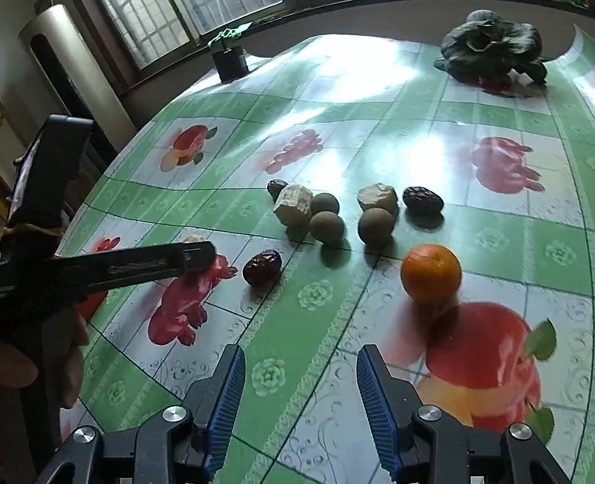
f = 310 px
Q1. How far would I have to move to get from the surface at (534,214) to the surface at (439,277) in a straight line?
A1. 4.3 inches

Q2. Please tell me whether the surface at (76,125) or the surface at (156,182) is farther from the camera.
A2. The surface at (156,182)

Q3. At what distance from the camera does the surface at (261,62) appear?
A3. 21.3 inches

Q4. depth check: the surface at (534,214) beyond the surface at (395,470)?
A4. Yes

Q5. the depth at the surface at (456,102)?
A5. 12.6 inches

